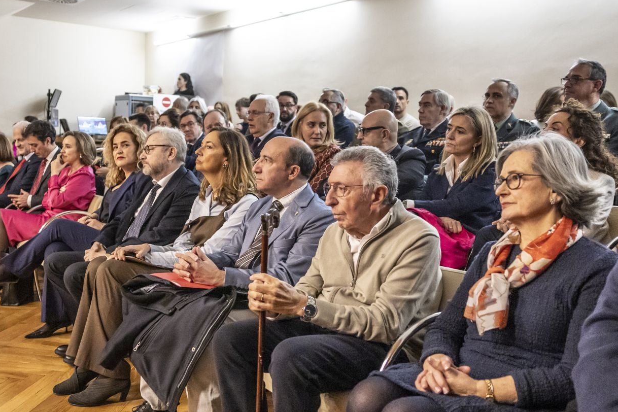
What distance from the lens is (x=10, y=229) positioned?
418 cm

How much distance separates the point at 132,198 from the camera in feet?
11.9

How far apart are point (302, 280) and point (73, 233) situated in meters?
1.92

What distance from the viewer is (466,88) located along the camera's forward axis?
7.10 m

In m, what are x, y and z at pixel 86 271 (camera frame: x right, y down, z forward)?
(-1.01, 0.30, 2.94)

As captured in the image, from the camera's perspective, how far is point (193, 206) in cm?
316

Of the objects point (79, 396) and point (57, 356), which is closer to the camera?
point (79, 396)

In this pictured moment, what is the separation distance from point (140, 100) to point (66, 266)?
803 centimetres

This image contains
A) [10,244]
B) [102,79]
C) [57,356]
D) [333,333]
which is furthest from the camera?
[102,79]

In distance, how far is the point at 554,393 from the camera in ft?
4.83

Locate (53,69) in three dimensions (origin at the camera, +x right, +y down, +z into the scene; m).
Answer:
(-4.30, -2.30, 10.78)

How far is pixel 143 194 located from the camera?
3.53m

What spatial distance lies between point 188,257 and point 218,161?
84 centimetres

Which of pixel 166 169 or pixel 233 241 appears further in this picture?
pixel 166 169

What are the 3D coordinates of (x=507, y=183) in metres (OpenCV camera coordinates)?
(0.49, -0.06, 1.73)

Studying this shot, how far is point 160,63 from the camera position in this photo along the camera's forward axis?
11.6 metres

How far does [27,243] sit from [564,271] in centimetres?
311

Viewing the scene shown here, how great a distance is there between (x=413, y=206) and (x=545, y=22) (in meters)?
3.91

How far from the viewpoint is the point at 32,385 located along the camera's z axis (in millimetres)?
2744

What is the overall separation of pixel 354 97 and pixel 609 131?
4165 mm

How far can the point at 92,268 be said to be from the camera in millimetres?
2782

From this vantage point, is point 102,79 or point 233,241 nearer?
point 233,241

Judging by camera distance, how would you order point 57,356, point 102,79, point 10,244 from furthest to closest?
1. point 102,79
2. point 10,244
3. point 57,356
